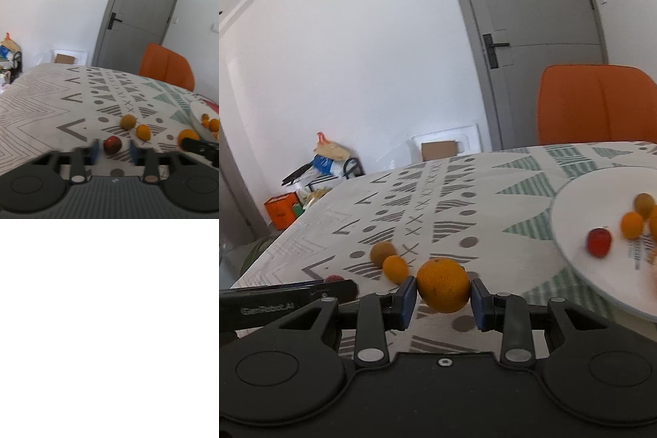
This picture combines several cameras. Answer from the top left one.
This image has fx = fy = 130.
[request] I'm about to grab the small red round fruit located at (112,145). How wide is it? Give it in millimeters.
[reply] 25 millimetres
[request] Is it the small red round fruit located at (112,145) or the dull yellow-brown round fruit located at (128,121) that's closer to the camera?
[reply] The small red round fruit
[request] Quick one: is the dull yellow-brown round fruit located at (128,121) under 51 millimetres wide?
[reply] Yes
[request] How wide is the small orange oval fruit located at (143,132) where the fingers would close on it? Give it in millimeters.
[reply] 25 millimetres
